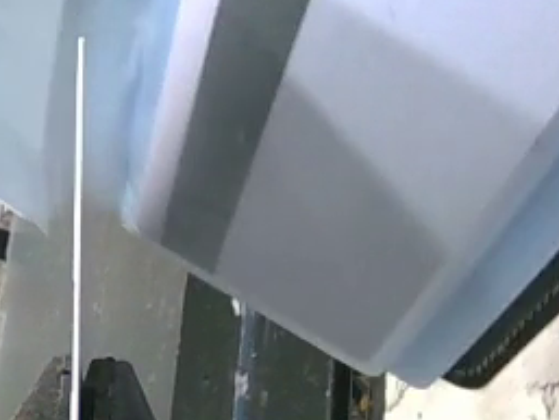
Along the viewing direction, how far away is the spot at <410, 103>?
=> 131 millimeters from the camera.
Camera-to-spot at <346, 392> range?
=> About 324 millimeters.
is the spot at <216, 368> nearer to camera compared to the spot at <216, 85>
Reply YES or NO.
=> NO.
